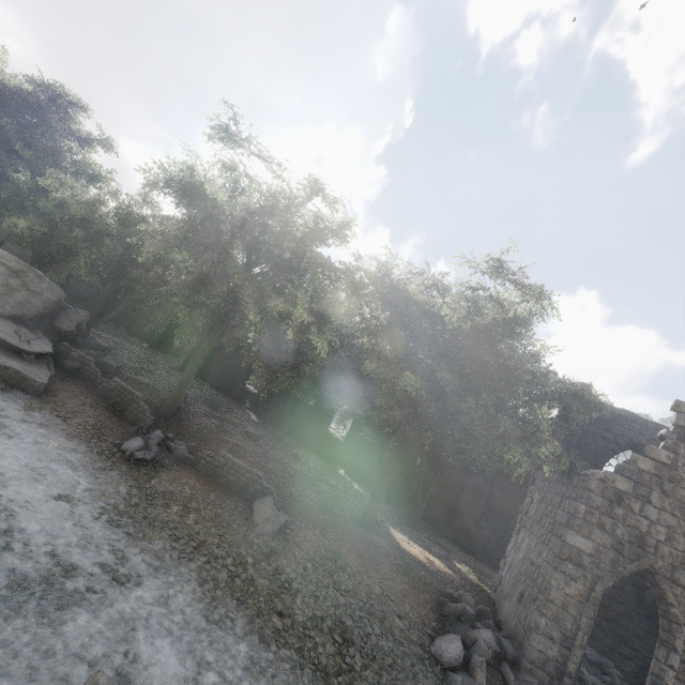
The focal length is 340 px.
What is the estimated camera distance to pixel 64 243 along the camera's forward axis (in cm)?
1681

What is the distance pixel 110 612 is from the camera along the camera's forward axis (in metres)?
6.50

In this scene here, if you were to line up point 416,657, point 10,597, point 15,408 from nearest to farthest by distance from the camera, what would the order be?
point 10,597, point 416,657, point 15,408

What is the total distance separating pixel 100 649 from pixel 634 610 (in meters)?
17.9

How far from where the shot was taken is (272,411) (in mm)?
24812

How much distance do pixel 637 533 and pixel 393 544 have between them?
8.10m

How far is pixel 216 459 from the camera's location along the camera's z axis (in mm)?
12133

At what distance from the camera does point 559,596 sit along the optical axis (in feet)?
31.9

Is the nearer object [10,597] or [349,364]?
[10,597]

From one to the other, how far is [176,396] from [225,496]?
5377 mm

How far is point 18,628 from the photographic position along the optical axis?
18.4ft

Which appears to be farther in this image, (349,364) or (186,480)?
(349,364)

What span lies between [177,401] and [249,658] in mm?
10143

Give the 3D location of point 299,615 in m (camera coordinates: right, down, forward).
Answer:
(-1.06, 6.69, 8.38)

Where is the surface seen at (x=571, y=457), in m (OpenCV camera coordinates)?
(7.72, 3.89, 11.58)

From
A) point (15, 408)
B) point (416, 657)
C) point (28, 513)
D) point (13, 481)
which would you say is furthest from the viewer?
point (15, 408)

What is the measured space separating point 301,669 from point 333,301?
13167 mm

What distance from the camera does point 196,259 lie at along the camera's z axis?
1412 cm

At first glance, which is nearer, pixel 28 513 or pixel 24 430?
pixel 28 513

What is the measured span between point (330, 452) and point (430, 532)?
880cm

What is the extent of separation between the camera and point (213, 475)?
12.0 meters

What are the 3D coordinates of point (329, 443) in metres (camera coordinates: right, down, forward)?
(-1.03, 7.77, 26.30)

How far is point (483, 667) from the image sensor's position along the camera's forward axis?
8977mm
